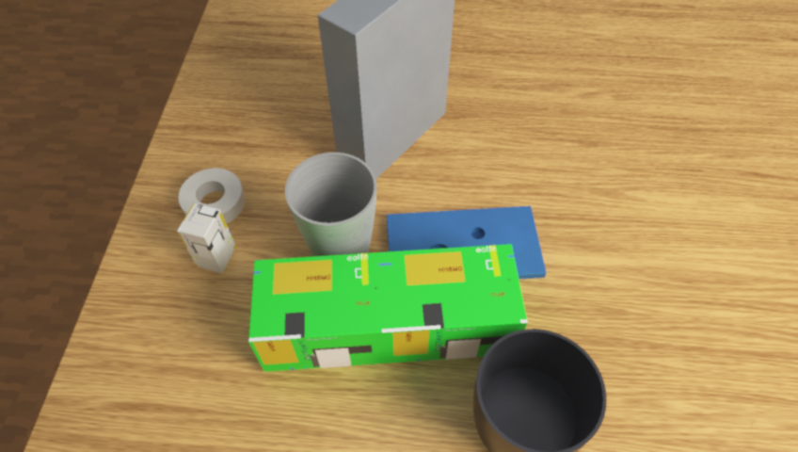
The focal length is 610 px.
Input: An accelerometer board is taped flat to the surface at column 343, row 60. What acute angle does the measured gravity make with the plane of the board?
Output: ~0°
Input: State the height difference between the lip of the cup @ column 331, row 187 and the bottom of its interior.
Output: ~108 mm
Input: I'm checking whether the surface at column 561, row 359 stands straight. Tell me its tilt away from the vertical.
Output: ~3°
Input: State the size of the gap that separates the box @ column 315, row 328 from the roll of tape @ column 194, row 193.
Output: ~106 mm
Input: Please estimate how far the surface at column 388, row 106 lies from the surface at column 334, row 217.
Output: ~129 mm
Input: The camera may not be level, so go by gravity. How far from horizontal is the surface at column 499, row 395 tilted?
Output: ~0°
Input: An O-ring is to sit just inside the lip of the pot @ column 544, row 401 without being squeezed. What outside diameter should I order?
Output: ~98 mm
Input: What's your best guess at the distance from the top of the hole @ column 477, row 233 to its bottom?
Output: ~9 mm
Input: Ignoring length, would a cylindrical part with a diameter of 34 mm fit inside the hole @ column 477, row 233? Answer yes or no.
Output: No
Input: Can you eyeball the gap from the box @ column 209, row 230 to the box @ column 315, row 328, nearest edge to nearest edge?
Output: ~58 mm
